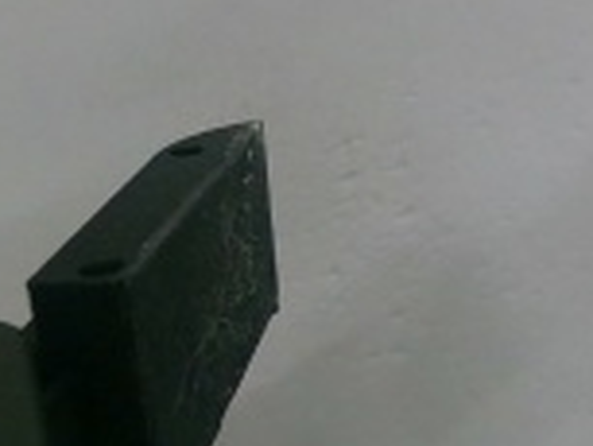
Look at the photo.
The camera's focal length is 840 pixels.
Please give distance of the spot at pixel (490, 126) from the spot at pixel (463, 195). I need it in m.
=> 0.015 meters
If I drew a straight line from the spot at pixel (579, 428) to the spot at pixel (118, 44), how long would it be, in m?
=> 0.109 meters
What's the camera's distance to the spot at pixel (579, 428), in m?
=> 0.129 meters
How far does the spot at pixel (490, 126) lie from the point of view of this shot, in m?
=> 0.151 meters
